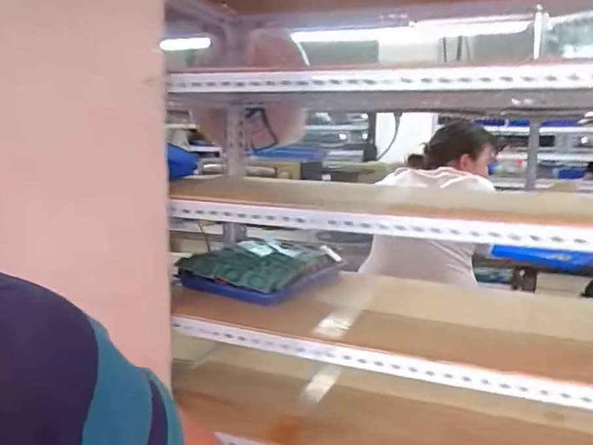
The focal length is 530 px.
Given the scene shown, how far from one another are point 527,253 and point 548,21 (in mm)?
1255

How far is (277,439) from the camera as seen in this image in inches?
35.57

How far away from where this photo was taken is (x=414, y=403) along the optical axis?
3.457 feet

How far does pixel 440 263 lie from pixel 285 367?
2.405 feet

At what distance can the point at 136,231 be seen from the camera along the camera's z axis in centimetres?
74.5

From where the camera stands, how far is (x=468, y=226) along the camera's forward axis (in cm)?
71.9

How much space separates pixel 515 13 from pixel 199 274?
2.152 meters

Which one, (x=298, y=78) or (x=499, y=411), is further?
(x=499, y=411)

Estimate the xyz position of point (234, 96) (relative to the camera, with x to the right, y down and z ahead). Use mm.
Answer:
(-147, -300, 1249)

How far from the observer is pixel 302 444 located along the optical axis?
34.88 inches

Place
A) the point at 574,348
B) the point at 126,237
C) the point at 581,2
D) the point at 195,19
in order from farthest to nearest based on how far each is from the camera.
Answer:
the point at 581,2 → the point at 195,19 → the point at 574,348 → the point at 126,237

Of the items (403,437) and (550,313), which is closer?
(403,437)

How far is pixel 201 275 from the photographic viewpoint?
1.014 metres

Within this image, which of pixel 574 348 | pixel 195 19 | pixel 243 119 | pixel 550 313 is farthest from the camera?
pixel 243 119

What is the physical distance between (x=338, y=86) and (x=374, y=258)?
3.368 feet

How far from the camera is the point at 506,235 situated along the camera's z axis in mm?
702

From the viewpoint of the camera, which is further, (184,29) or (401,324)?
(184,29)

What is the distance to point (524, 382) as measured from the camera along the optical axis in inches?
28.41

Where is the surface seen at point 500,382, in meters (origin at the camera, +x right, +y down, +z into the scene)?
(0.286, 0.225, 0.736)

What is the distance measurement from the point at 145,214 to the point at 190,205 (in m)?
0.120

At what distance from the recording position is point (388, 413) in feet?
3.117

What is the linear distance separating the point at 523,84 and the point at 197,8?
27.60 inches

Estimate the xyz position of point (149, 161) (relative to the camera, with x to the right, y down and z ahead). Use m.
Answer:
(-0.211, -0.087, 0.754)
